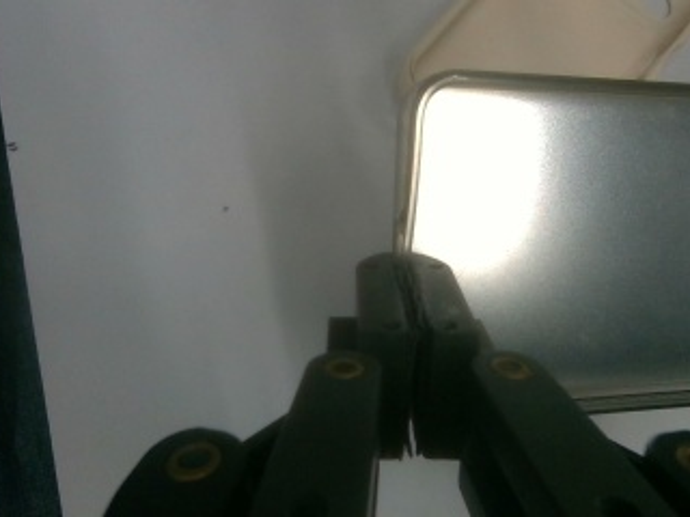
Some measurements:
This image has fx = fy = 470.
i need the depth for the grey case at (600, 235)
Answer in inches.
4.0
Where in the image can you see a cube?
Not in view.
